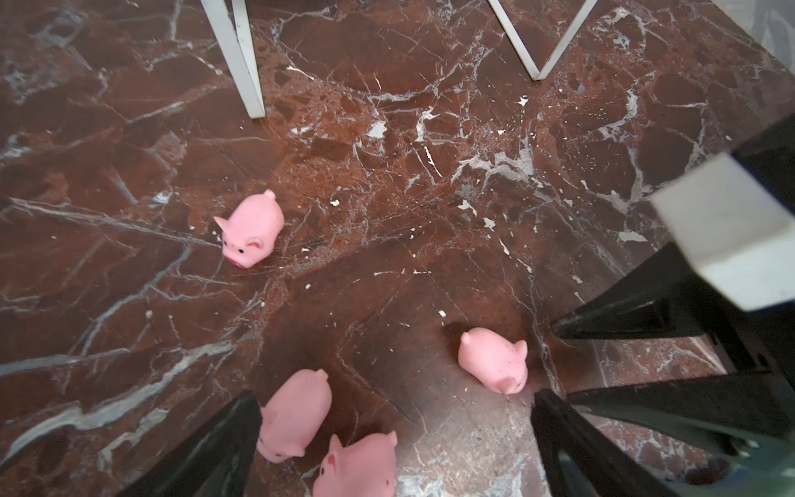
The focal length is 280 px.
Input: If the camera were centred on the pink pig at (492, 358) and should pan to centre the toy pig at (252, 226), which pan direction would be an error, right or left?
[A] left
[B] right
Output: [B]
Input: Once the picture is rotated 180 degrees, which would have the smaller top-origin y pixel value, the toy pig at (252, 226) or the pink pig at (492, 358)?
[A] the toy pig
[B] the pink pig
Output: [B]
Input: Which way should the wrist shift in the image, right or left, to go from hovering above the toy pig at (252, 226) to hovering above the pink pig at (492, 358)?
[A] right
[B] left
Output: [A]
